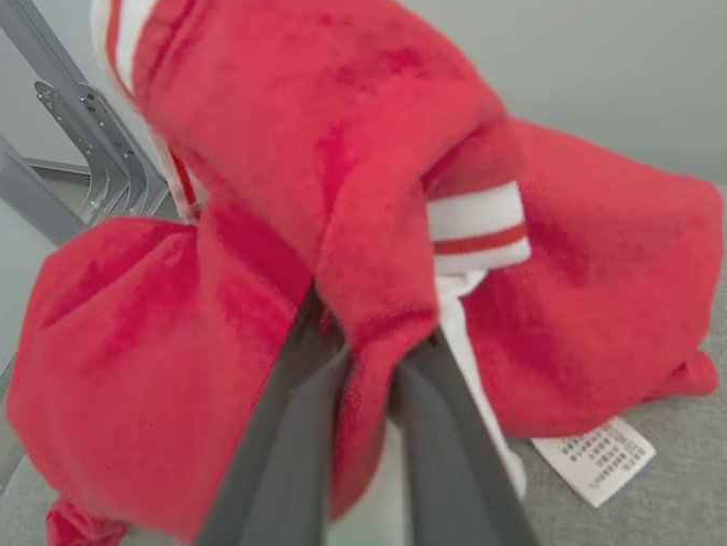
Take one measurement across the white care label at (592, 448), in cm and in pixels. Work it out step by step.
True span: about 2.6 cm
Edge pixels: (562, 479), (622, 419)
Span in the image = sqrt((622 - 562)^2 + (479 - 419)^2) = 85 px
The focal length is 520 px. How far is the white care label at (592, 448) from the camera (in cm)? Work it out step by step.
Depth = focal length * true span / span in the image = 520 * 2.6 / 85 = 15.9 cm
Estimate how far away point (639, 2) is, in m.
0.390
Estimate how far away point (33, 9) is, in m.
0.563
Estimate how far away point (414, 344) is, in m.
0.076
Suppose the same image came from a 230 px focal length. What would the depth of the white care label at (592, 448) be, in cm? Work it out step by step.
Depth = focal length * true span / span in the image = 230 * 2.6 / 85 = 7.0 cm
